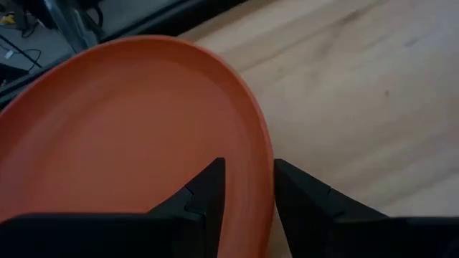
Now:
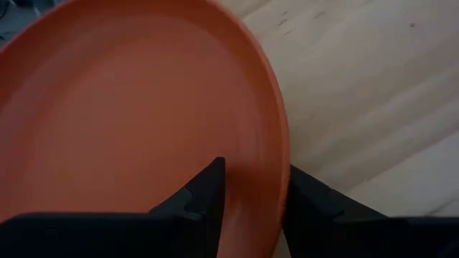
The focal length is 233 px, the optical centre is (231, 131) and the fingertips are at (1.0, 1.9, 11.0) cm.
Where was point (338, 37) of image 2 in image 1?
[324, 95]
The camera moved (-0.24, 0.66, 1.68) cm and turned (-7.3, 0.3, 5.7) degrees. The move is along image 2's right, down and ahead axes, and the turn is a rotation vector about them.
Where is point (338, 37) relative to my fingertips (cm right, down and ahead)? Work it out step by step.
Match in image 1: (324, 95)
Lens distortion: small
Corrected for the turn = (324, 95) rotated by (7.3, -0.3, -5.7) degrees = (320, 55)
Disparity in x = 320 - 338 = -18 px
Pixels from centre = 320 - 231 = 89 px
Depth = (focal length * move right - pixels from centre * move ahead) / disparity = (233 * (-0.24) - 89 * 1.68) / (-18) = (-55.92 - 149.52) / (-18) = -205.44 / (-18) = 11.4 cm
Right of the camera = (x - centre x) * depth / focal length = (338 - 231) * 11.4 / 233 = 5.2 cm
Down from the camera = (y - centre y) * depth / focal length = (37 - 131) * 11.4 / 233 = -4.6 cm
Offset = (right, down, depth) - fingertips = (5.2, -4.6, 11.4) - (1.0, 1.9, 11.0) = (4.2, -6.5, 0.4) cm
Would closing now pinch that exact spot? no
